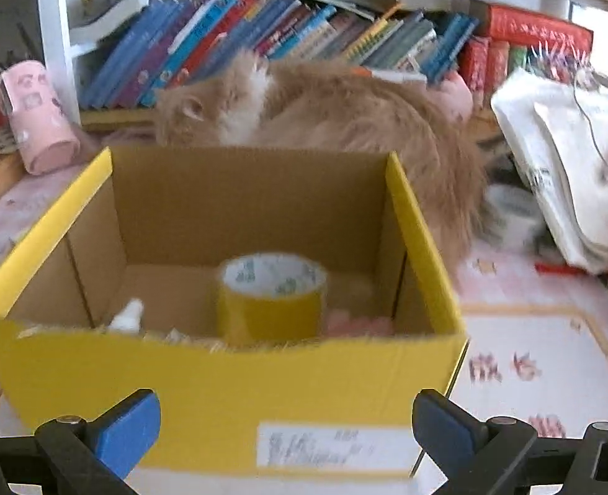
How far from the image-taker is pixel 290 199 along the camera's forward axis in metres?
0.380

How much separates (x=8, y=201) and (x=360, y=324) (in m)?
0.497

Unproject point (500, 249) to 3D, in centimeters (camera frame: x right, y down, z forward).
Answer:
(21.2, -0.1, 46.9)

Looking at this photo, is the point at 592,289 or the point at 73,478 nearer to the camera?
the point at 73,478

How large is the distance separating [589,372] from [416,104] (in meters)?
0.327

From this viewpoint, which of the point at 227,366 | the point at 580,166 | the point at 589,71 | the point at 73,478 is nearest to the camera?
the point at 73,478

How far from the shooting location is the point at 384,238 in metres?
0.371

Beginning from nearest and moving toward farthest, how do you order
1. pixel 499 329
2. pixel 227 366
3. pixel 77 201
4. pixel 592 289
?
pixel 227 366 → pixel 77 201 → pixel 499 329 → pixel 592 289

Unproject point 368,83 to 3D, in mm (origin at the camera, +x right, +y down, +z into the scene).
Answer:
(77, -196, 527)

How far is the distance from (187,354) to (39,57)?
89.3cm

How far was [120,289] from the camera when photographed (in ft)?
1.266

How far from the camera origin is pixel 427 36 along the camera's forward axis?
2.190ft

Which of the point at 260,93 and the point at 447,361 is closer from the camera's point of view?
the point at 447,361

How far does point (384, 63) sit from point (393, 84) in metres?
0.189

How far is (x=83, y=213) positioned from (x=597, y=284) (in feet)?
1.619

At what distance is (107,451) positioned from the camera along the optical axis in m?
0.085

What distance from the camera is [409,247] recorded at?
280mm

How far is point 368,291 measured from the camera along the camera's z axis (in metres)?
0.398

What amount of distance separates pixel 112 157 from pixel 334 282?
219 mm

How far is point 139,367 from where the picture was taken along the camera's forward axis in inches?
7.54

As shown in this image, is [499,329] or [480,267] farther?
[480,267]

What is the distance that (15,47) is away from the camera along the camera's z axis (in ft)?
2.536

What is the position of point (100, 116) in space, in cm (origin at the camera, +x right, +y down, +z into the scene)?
(-33.8, -22.5, 70.7)
